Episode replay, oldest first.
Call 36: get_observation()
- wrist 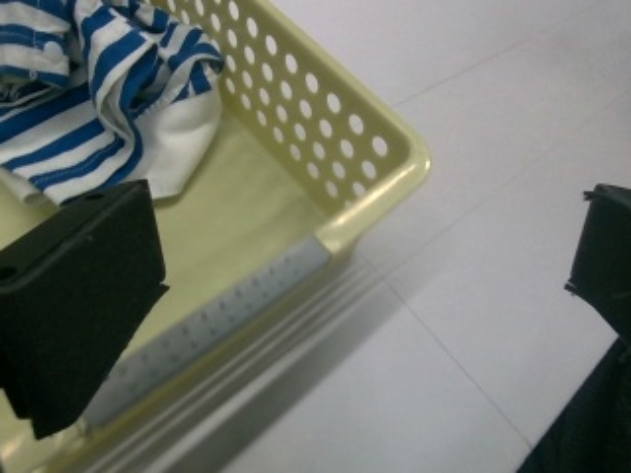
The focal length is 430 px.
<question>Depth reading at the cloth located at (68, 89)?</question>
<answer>229 mm</answer>
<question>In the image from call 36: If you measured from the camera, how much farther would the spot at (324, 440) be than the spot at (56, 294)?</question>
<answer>122 mm</answer>
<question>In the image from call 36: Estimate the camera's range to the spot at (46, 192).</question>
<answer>200 mm</answer>
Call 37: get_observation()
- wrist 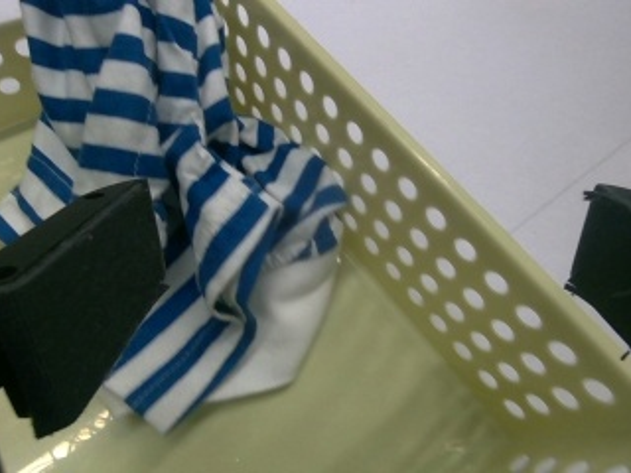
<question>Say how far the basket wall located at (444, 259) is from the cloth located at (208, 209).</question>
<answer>87 mm</answer>
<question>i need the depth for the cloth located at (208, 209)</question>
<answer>150 mm</answer>
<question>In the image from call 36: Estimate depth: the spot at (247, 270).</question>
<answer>219 mm</answer>
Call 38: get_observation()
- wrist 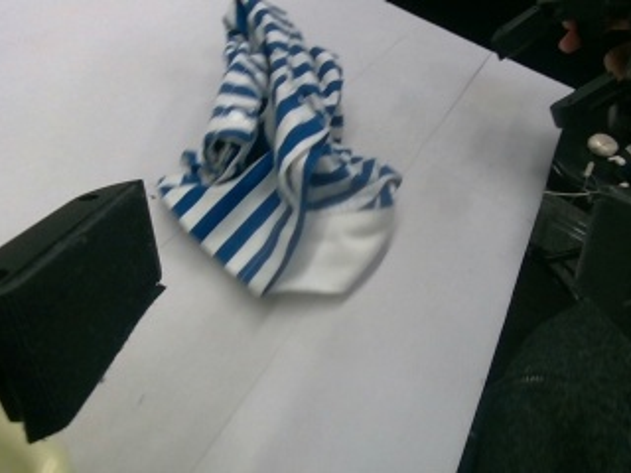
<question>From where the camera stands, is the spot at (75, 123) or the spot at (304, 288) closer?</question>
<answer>the spot at (304, 288)</answer>
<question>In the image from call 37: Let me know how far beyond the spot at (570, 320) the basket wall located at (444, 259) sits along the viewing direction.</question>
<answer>32 mm</answer>
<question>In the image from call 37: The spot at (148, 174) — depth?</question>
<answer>151 mm</answer>
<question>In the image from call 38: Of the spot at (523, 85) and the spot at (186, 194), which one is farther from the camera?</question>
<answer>the spot at (523, 85)</answer>
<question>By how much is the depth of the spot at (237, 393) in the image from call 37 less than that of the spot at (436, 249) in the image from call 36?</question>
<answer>71 mm</answer>
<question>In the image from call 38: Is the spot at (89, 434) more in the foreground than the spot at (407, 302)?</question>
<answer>yes</answer>
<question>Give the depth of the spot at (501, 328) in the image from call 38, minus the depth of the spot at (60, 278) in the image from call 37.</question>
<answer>203 mm</answer>
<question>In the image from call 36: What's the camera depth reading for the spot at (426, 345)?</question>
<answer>214 mm</answer>
